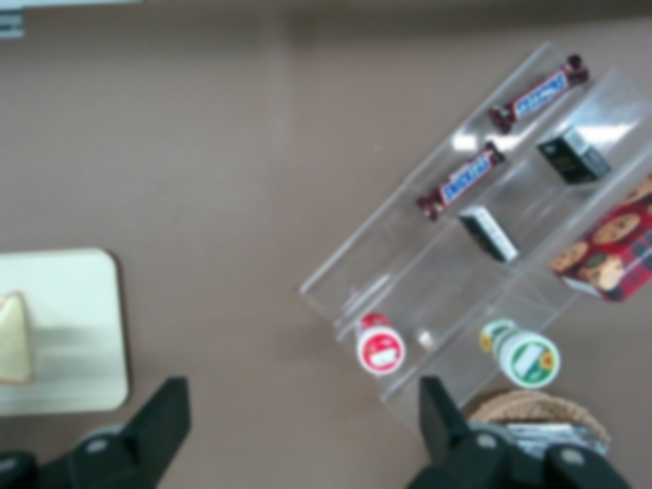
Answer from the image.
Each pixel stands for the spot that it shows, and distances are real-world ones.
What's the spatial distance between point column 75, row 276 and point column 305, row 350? 0.358 m.
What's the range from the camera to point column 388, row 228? 0.608 m.
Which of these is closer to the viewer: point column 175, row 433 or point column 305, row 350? Point column 175, row 433.
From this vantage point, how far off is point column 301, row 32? 0.585 m.
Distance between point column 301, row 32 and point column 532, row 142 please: 0.366 m.
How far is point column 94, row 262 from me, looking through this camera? 0.601 m.
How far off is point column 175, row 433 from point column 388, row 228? 0.503 m.
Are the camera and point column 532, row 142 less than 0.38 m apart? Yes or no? No.
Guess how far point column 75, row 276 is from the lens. 0.603 m.
